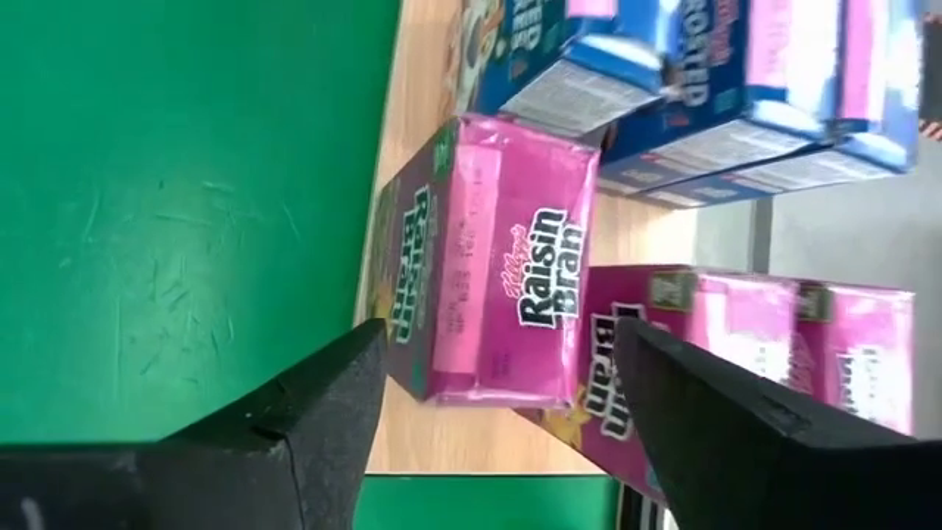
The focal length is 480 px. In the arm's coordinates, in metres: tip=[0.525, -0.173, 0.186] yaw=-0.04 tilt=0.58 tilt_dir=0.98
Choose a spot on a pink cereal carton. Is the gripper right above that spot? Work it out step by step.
Pink cereal carton: pixel (476, 292)
Where the gripper would land: (497, 343)
Error right in the image ≈ -0.007 m
Error up in the image ≈ 0.013 m
Image right, in the arm's axes = (cos(yaw), sin(yaw)) = (cos(-0.04), sin(-0.04)) = (0.999, -0.040)
Image up, in the arm's axes = (-sin(yaw), cos(yaw)) = (0.040, 0.999)
Move = error right × image right + error up × image up = -0.007 × (0.999, -0.040) + 0.013 × (0.040, 0.999) = (-0.006, 0.013) m
Target = tip + move = (0.525, -0.173) + (-0.006, 0.013) = (0.519, -0.160) m
Distance to move = √((-0.006)² + 0.013²) = 0.014 m
Lined up (within 0.02 m)? 0.014 < 0.02, so yes
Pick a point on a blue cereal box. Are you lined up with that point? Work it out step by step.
Blue cereal box: pixel (564, 61)
Where the gripper would land: (497, 343)
Error right in the image ≈ 0.019 m
Error up in the image ≈ 0.077 m
Image right, in the arm's axes = (cos(yaw), sin(yaw)) = (cos(-0.04), sin(-0.04)) = (0.999, -0.040)
Image up, in the arm's axes = (-sin(yaw), cos(yaw)) = (0.040, 0.999)
Move = error right × image right + error up × image up = 0.019 × (0.999, -0.040) + 0.077 × (0.040, 0.999) = (0.022, 0.076) m
Target = tip + move = (0.525, -0.173) + (0.022, 0.076) = (0.547, -0.097) m
Distance to move = √(0.022² + 0.076²) = 0.079 m
Lined up (within 0.02 m)? 0.079 ≥ 0.02, so no
